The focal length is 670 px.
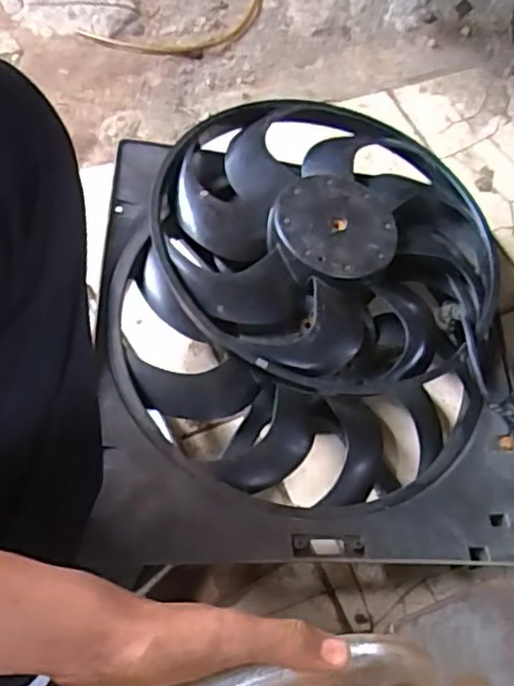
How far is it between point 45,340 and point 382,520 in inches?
13.88

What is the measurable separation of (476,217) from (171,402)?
400 millimetres

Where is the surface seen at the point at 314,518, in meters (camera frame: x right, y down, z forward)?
(0.053, 0.159, 0.601)

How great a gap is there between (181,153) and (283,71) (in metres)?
0.329

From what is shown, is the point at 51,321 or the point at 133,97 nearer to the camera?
the point at 51,321

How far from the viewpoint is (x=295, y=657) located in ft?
1.120

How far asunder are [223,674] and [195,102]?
2.626 ft

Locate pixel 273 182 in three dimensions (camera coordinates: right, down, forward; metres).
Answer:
(0.019, -0.179, 0.755)

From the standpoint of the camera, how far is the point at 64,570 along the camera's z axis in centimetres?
34.8

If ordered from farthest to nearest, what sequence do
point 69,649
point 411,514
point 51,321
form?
point 411,514 > point 51,321 > point 69,649

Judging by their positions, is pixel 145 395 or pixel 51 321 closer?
pixel 51 321

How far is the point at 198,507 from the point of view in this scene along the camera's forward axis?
0.572 m

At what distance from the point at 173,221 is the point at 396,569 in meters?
0.419

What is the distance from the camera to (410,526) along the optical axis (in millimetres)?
598

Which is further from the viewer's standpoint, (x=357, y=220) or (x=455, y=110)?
(x=455, y=110)

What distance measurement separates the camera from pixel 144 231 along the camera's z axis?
701 millimetres

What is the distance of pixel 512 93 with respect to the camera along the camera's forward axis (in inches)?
36.78

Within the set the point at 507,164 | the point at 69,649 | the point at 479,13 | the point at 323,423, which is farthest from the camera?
the point at 479,13

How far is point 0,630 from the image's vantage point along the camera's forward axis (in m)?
0.325

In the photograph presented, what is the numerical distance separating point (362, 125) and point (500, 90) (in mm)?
278

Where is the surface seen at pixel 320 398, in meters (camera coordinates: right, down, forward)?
(0.065, 0.056, 0.671)

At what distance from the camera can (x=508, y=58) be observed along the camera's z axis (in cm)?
96.5

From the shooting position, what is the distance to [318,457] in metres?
0.692
